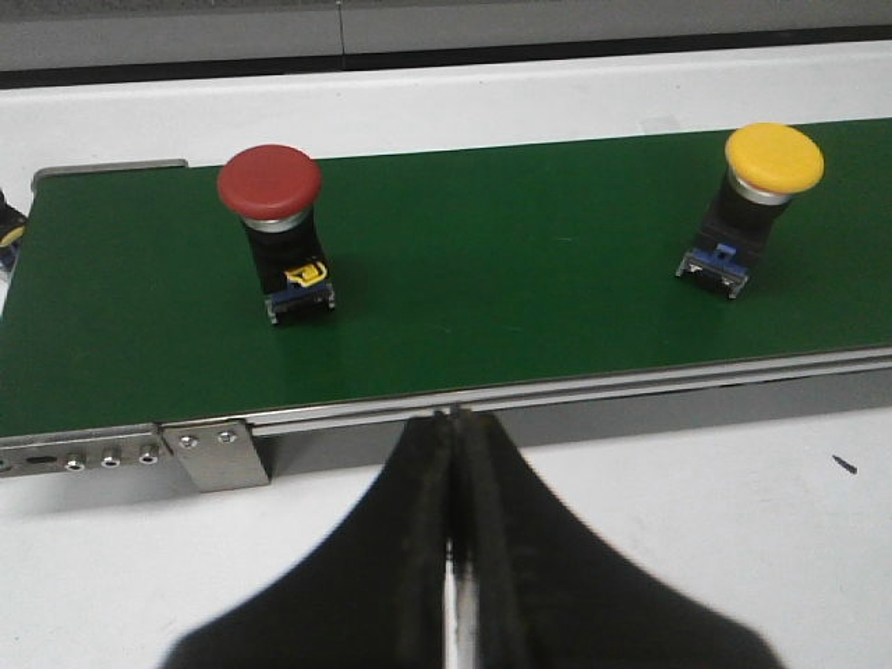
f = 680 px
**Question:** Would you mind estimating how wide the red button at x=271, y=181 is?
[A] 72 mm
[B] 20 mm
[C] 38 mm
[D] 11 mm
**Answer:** C

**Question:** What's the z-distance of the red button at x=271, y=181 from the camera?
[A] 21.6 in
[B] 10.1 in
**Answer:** B

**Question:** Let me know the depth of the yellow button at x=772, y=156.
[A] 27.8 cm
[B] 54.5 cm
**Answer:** A

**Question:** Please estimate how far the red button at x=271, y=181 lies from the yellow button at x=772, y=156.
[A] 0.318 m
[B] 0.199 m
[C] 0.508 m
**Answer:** B

